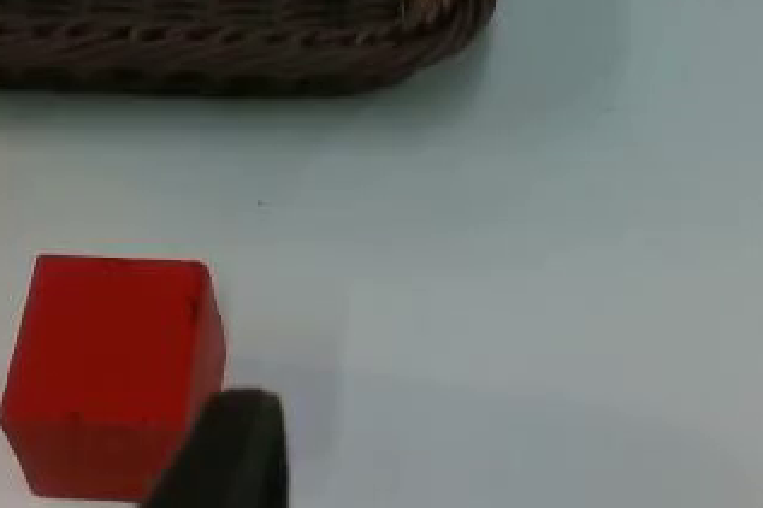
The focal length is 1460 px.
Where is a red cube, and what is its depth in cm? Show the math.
Pixel: (121, 340)
Endpoints: (107, 499), (119, 261)
Apparent size = √((119 − 107)² + (499 − 261)²) = 238 px
True size ≈ 6.6 cm
Depth = focal length × true size ÷ apparent size = 1460 × 6.6 ÷ 238 = 40.5 cm
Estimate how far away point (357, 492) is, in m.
0.408
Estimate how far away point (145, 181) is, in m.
0.480
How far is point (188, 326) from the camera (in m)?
0.386
